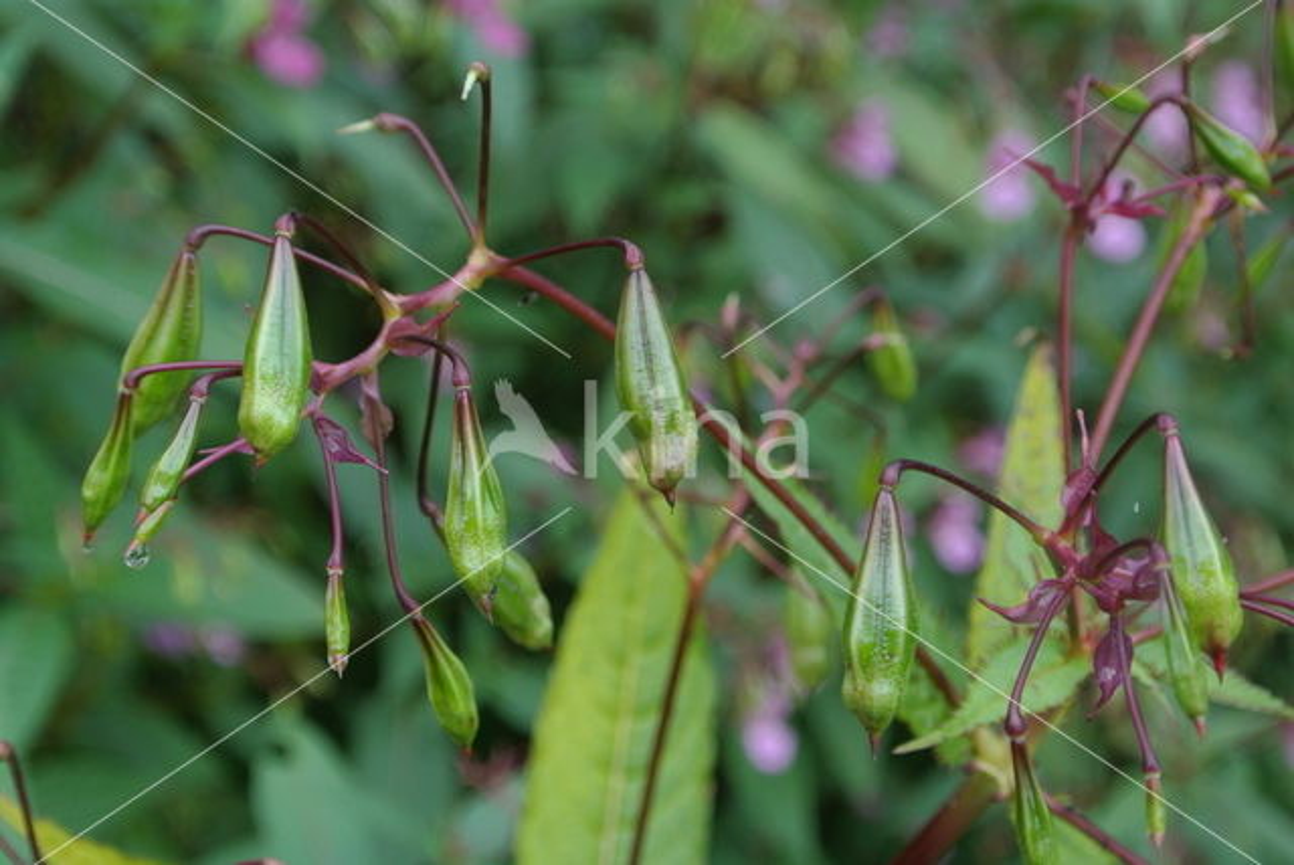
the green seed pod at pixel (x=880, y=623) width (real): 0.007m
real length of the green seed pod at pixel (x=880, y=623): 0.026m
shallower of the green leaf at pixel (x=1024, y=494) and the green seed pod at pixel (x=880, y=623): The green seed pod
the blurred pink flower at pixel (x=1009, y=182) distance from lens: 0.551m
